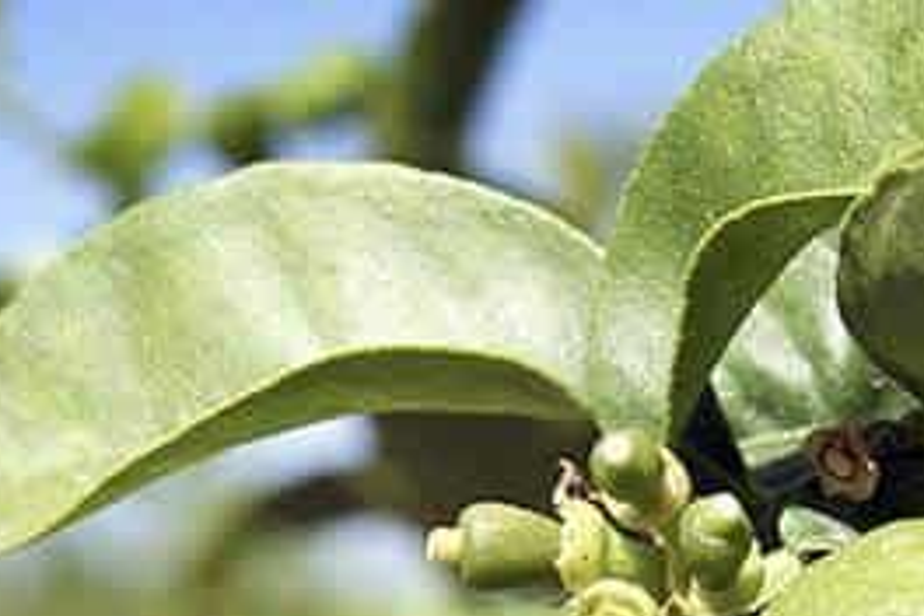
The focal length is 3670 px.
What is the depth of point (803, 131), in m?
0.362
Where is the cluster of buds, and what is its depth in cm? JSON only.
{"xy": [617, 561], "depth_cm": 37.4}
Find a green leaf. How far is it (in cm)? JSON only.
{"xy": [246, 341], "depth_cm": 38.5}
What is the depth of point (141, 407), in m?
0.381
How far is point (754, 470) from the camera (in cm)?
38.9
